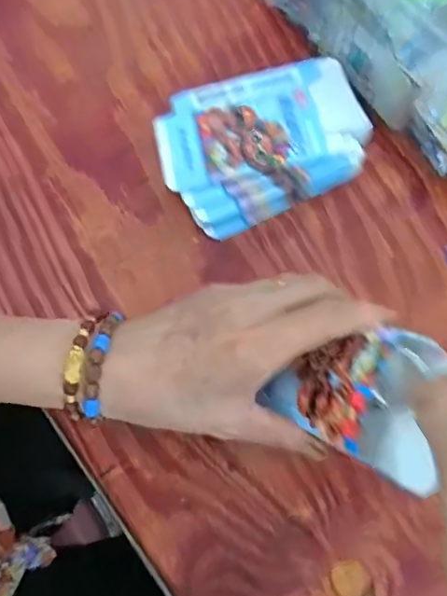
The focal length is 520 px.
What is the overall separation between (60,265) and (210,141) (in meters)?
0.15

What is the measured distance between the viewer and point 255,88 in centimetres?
40.0

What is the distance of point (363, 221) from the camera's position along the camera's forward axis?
0.40 meters

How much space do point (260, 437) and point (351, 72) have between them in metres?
0.29

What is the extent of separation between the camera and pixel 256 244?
1.295 ft

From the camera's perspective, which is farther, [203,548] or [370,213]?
[370,213]

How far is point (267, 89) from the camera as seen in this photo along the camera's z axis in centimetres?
39.8

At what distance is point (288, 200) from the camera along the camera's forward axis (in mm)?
390

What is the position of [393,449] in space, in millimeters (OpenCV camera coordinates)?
(82, 73, 257)

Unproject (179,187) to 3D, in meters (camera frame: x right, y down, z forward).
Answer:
(-0.032, -0.082, 0.383)

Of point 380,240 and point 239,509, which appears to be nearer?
point 239,509

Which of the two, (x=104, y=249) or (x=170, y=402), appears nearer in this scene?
(x=170, y=402)

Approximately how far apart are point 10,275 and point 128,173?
0.12 metres

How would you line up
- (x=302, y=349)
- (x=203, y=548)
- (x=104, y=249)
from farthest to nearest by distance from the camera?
(x=104, y=249) → (x=203, y=548) → (x=302, y=349)

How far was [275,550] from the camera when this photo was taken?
34.4cm

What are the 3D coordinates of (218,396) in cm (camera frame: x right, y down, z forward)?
(-0.2, 4.9, 26.4)

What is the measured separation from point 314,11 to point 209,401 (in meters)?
0.31

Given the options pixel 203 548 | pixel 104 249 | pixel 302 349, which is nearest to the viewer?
pixel 302 349

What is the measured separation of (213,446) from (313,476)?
0.07 metres

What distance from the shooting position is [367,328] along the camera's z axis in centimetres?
27.0

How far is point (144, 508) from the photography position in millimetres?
344

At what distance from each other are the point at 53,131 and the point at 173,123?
10.1 cm

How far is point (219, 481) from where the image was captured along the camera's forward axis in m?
0.35
